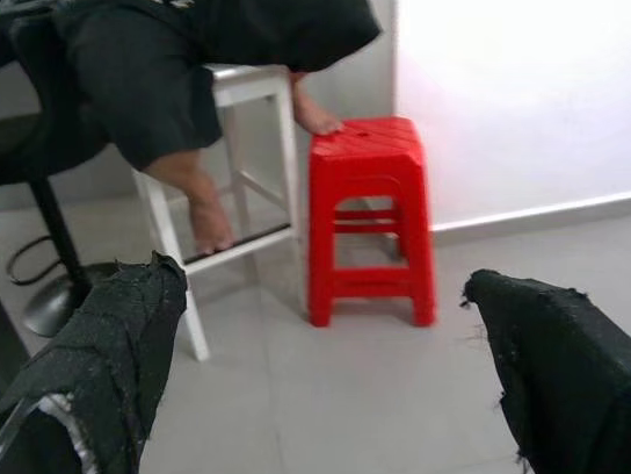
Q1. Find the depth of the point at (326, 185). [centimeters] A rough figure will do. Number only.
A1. 103

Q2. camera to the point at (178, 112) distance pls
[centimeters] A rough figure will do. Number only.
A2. 72

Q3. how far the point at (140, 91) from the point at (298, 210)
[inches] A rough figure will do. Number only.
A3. 20

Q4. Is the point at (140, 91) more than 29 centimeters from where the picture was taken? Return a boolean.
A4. True

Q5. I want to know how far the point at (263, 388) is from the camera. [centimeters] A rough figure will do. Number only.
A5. 106

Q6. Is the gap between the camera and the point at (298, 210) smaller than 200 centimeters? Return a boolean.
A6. True

